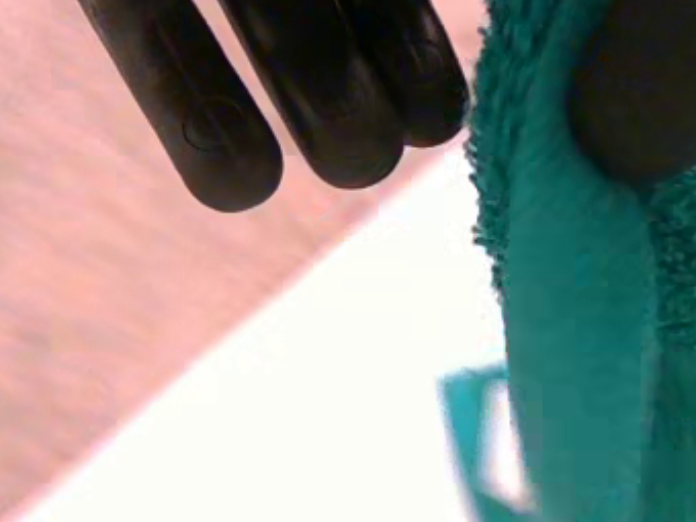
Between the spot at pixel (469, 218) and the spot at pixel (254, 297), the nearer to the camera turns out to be the spot at pixel (469, 218).
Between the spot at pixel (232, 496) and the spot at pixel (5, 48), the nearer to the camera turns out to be the spot at pixel (232, 496).
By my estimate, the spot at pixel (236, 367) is 23.5 inches from the camera.
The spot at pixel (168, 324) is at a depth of 25.4 inches.
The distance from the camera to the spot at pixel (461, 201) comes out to 23.0 inches.
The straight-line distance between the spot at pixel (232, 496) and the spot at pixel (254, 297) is 9.5 inches.
